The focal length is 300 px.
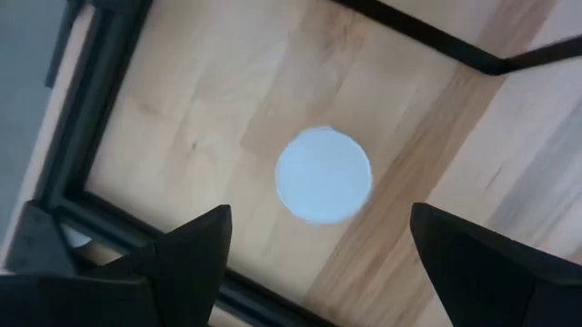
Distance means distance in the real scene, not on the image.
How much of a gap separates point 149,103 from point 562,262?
0.222m

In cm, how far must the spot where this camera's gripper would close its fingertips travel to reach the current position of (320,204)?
2.7

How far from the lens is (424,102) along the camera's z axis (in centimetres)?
18.8

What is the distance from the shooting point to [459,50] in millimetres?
181

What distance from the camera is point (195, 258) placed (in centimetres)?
7.7

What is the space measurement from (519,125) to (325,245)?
5.87 inches

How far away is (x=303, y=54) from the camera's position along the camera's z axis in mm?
190

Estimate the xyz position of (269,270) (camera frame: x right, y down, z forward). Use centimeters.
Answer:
(-1.8, 7.7, 21.9)

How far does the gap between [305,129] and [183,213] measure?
10.9cm

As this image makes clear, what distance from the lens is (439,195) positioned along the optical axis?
198mm

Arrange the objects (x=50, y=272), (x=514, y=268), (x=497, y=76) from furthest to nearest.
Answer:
(x=50, y=272) > (x=497, y=76) > (x=514, y=268)

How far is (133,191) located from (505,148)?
0.849 feet

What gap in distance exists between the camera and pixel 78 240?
0.674 feet

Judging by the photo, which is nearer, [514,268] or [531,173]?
[514,268]

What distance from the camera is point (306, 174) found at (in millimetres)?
134

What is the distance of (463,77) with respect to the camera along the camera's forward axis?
183 millimetres

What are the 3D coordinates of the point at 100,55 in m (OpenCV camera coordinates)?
(-0.127, -0.073, 0.191)

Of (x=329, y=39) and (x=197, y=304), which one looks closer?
(x=197, y=304)

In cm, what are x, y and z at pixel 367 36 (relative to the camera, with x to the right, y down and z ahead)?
(4.6, -8.2, 18.4)

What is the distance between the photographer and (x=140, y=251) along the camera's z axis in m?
0.070

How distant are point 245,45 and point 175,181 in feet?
0.350

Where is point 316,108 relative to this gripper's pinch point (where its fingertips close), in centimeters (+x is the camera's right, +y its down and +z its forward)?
(0.5, -5.7, 8.5)

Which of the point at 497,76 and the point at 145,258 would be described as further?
the point at 497,76

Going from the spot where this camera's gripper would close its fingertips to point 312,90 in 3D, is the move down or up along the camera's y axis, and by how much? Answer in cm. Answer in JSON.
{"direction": "up", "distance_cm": 6.9}

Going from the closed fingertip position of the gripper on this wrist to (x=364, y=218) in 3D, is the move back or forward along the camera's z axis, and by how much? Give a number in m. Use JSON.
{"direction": "forward", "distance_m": 0.096}

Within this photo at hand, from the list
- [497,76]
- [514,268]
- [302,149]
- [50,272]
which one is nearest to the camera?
[514,268]

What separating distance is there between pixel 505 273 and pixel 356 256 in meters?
0.152
